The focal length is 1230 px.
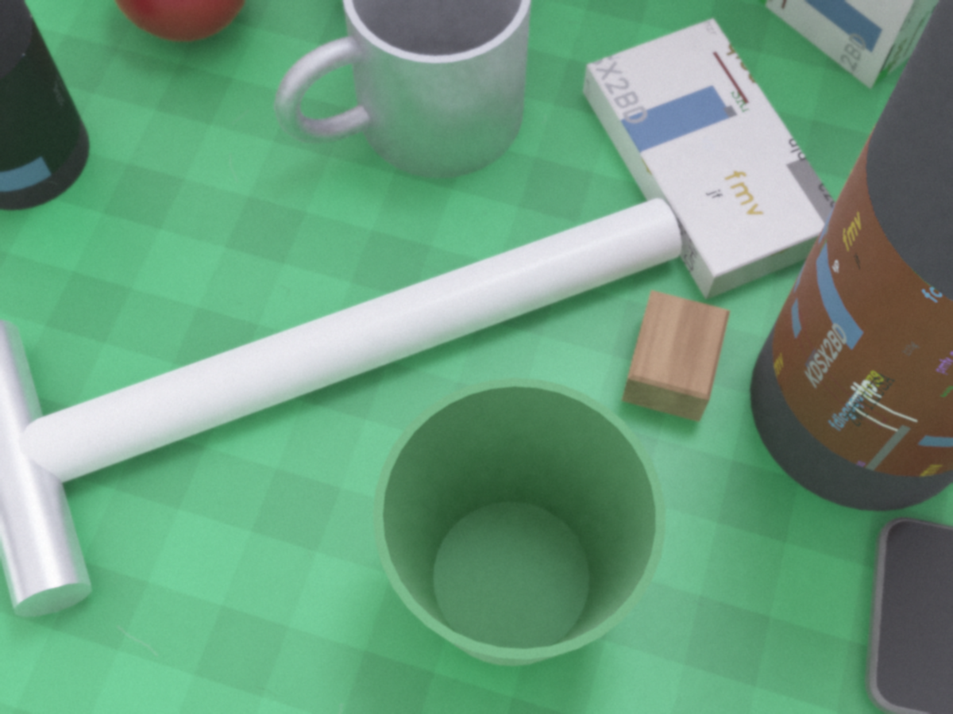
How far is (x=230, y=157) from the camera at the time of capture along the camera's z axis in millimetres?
526

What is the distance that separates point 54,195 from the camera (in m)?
0.515

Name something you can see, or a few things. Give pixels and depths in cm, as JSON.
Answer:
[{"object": "block", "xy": [676, 356], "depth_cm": 46.1}, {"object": "hammer", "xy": [270, 381], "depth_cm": 45.8}]

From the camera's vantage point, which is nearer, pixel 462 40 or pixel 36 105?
pixel 36 105

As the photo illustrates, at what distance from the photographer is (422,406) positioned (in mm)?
479

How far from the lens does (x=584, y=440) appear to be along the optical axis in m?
0.407

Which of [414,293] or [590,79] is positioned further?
[590,79]

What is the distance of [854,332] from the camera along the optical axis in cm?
37.0

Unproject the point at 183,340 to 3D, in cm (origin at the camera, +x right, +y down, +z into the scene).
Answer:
(-11.7, -0.6, 49.0)

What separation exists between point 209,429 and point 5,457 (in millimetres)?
74

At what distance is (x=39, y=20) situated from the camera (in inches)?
21.90

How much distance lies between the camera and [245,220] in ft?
1.683

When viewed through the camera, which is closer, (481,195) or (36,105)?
(36,105)

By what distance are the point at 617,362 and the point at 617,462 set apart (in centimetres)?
9.4

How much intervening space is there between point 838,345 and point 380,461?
6.97 inches

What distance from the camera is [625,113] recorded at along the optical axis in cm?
51.2

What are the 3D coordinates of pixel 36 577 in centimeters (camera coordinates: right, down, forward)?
(-15.1, 7.6, 42.3)

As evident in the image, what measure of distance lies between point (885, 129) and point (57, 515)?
30.3cm
